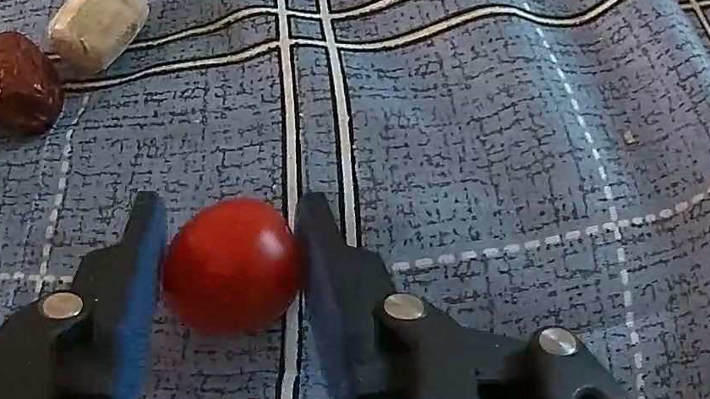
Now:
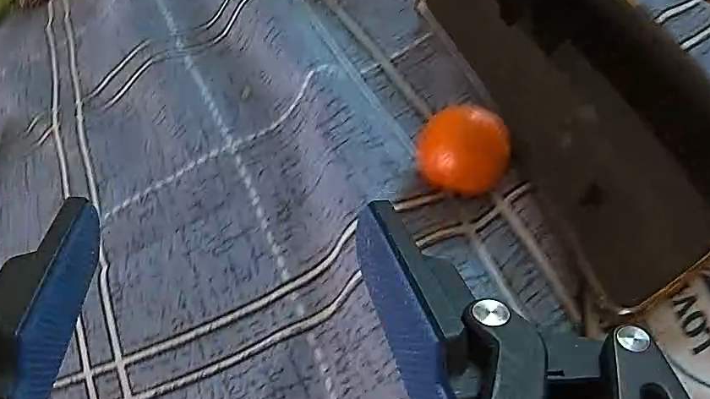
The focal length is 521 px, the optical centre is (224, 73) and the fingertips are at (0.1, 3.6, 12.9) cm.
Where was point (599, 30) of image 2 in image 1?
out of view
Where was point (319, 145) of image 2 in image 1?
out of view
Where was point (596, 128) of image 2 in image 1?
out of view
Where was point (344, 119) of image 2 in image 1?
out of view
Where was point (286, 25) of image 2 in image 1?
[700, 65]
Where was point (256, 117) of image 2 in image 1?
[641, 184]
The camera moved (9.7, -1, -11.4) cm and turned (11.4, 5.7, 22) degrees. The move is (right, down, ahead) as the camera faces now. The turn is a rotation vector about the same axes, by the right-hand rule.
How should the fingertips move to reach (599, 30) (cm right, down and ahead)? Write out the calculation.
Match in image 1: out of view, so can't triangulate
Depth ≈ 15.5 cm
Right of the camera ≈ 13.8 cm
Down from the camera ≈ -1.6 cm
From the fingertips = (right, down, depth) - fingertips = (13.8, -1.6, 15.5) - (0.1, 3.6, 12.9) = (13.7, -5.2, 2.6) cm
Between the fingers? no
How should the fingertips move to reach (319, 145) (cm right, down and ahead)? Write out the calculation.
Match in image 1: out of view, so can't triangulate
Depth ≈ 19.0 cm
Right of the camera = (x - centre x) · depth / focal length = (319 - 224) · 19.0 / 521 = 3.5 cm
Down from the camera = (y - centre y) · depth / focal length = (145 - 73) · 19.0 / 521 = 2.6 cm
From the fingertips = (right, down, depth) - fingertips = (3.5, 2.6, 19.0) - (0.1, 3.6, 12.9) = (3.4, -1.0, 6.1) cm
Between the fingers? no
